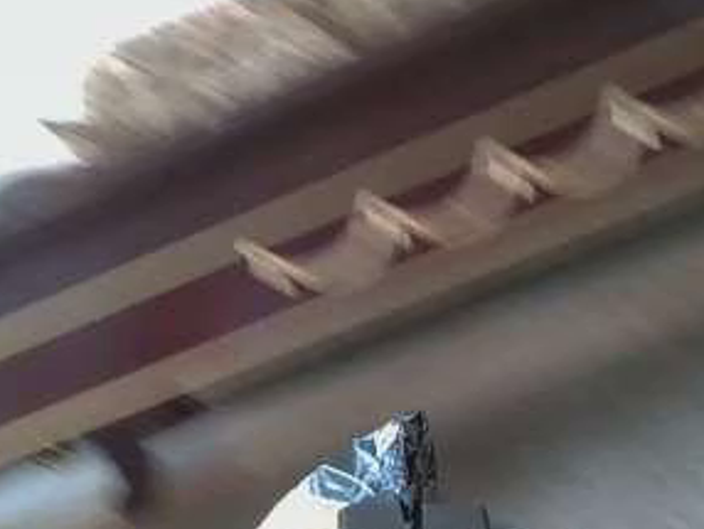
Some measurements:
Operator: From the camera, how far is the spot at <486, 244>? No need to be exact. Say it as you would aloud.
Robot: Eighty-one centimetres.
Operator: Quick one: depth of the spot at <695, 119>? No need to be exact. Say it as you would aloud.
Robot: Seventy-seven centimetres.
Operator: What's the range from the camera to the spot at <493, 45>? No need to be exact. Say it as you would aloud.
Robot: Seventy-six centimetres.
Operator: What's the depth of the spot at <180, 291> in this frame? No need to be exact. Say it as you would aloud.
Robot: Eighty-two centimetres.
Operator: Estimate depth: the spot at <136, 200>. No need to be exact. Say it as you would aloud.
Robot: Eighty centimetres.
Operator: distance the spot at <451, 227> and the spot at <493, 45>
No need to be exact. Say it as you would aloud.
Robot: Fifteen centimetres.
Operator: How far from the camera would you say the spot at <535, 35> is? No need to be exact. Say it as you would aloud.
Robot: Seventy-six centimetres.
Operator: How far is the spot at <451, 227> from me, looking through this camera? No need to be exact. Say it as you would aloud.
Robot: Eighty centimetres.
